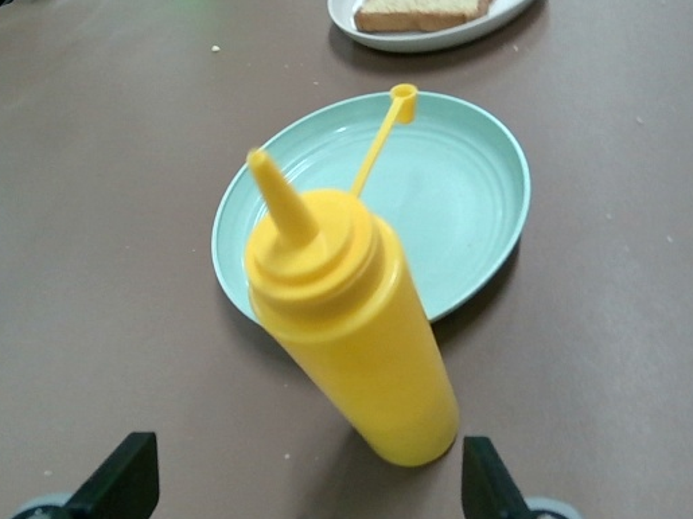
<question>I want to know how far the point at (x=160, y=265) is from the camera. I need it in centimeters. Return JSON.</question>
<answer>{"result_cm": 37.3}</answer>
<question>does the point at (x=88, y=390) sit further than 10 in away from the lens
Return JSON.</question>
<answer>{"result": true}</answer>
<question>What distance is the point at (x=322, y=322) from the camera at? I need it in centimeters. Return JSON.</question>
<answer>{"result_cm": 13.7}</answer>
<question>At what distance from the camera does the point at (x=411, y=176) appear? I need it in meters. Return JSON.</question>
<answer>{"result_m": 0.345}</answer>
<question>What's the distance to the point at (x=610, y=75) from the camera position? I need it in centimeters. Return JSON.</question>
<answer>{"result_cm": 35.7}</answer>
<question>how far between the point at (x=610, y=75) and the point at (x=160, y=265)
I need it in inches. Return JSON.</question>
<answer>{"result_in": 13.5}</answer>
